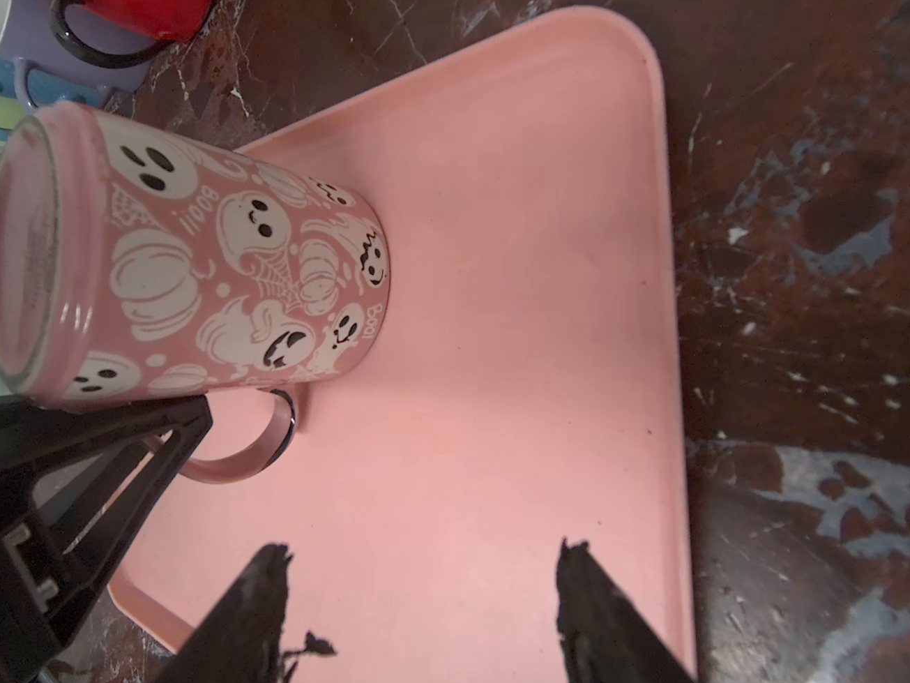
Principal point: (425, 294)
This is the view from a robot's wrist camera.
Operator: Where in 3D space is the pink mug, relative to the camera? Use the camera axes x right, y down, z forward and give the answer in meters.
Robot: (-0.058, -0.008, 0.146)
